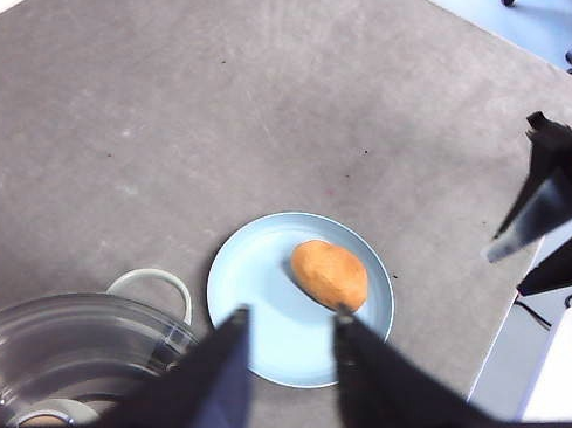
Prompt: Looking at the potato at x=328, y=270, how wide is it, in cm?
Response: roughly 6.0 cm

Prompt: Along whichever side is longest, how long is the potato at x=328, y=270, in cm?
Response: roughly 8.8 cm

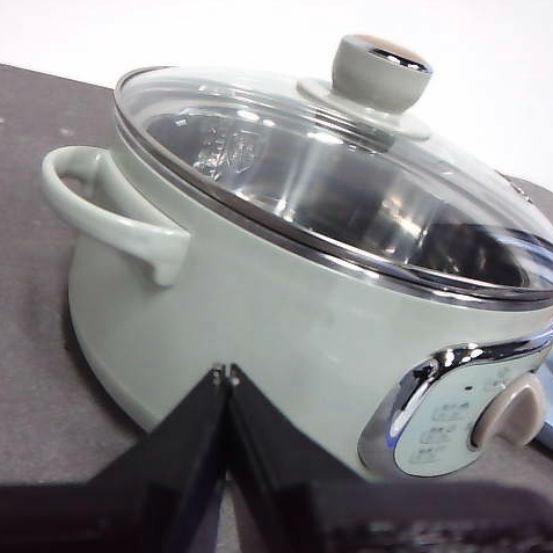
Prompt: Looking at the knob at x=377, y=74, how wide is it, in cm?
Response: roughly 4.3 cm

